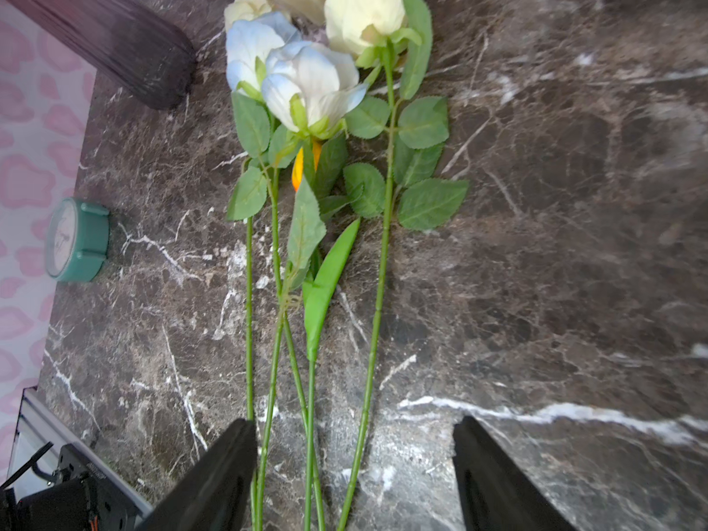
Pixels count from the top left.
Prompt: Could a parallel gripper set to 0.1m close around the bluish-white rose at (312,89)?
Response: yes

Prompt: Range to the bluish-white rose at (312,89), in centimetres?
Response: 21.6cm

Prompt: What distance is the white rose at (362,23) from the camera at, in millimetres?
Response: 212mm

